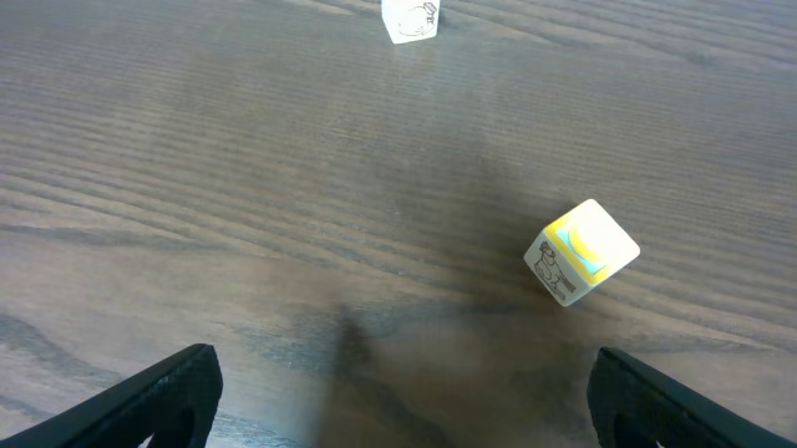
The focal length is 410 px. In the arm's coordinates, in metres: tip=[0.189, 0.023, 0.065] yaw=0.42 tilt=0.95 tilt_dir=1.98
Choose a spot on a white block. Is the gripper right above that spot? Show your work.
White block: at (582, 249)
Going straight down, the gripper lands at: (394, 399)
Gap right in the image ~ 0.074 m
Gap up in the image ~ 0.053 m
Image right, in the arm's axes = (cos(yaw), sin(yaw)) = (cos(0.42), sin(0.42)) = (0.913, 0.408)
Image up, in the arm's axes = (-sin(yaw), cos(yaw)) = (-0.408, 0.913)
Move = gap right * image right + gap up * image up = 0.074 * (0.913, 0.408) + 0.053 * (-0.408, 0.913) = (0.046, 0.079) m
Target = tip + move = (0.189, 0.023) + (0.046, 0.079) = (0.235, 0.102) m
Distance to move = sqrt(0.046**2 + 0.079**2) = 0.091 m
Lined up (within 0.02 m)? 0.091 >= 0.02, so no
